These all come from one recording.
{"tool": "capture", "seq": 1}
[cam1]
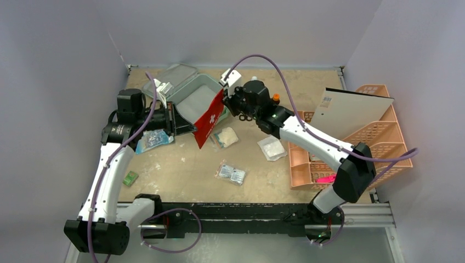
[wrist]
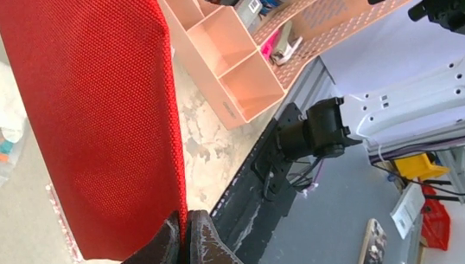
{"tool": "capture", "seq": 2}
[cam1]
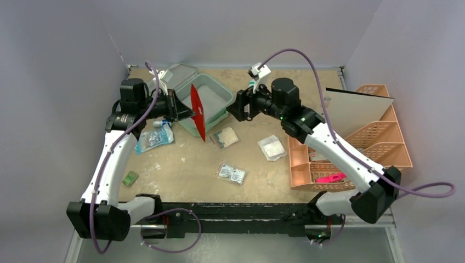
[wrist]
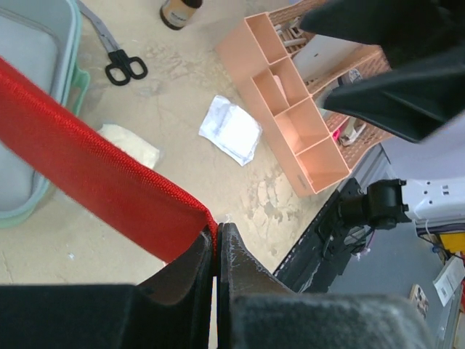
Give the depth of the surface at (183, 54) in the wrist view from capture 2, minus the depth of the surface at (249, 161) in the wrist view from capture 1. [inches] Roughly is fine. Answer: -4 in
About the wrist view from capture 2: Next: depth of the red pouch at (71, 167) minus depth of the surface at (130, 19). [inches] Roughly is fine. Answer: -13 in
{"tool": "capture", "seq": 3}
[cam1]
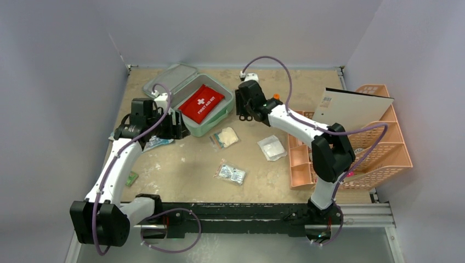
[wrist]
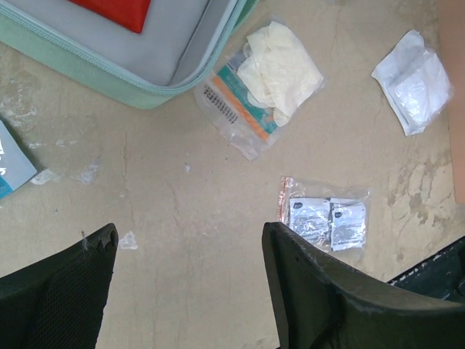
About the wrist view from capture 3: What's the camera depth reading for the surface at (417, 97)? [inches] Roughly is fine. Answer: 16 in
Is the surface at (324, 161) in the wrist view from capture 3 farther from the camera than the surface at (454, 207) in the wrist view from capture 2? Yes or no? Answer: no
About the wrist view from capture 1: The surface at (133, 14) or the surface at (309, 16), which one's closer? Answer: the surface at (133, 14)
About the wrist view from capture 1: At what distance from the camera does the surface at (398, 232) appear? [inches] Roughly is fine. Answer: 37 in
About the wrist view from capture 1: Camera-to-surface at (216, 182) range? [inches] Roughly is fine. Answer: 22 in
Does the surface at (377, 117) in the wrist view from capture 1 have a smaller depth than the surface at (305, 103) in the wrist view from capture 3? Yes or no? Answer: no
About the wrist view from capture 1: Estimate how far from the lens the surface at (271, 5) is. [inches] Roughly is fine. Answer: 29 in
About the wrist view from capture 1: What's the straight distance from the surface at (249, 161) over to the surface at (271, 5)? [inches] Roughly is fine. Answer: 12 in
